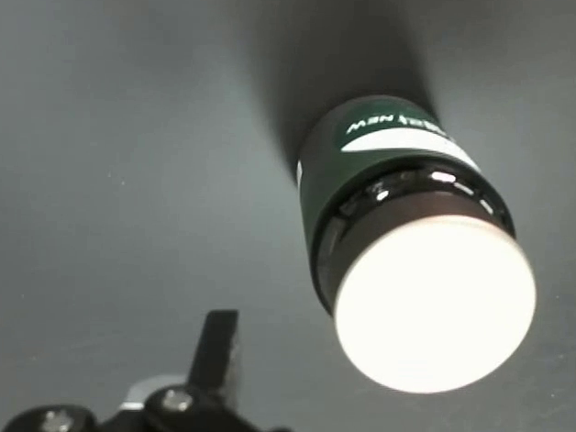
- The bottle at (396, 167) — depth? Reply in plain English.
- The bottle at (396, 167) sits about 200 mm away.
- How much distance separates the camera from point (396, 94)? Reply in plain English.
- 276 mm from the camera.
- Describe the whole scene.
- A dark bottle with a green label and a bright white top is on a plain grey surface, with a shadow behind it. Part of a black gripper with visible screws reaches in from the lower left.
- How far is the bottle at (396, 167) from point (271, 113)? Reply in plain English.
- I'd say 90 mm.
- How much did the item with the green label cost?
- The photo doesn't show its price, so I can't tell.
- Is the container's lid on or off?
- The lid is on.
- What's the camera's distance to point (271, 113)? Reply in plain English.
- About 277 mm.
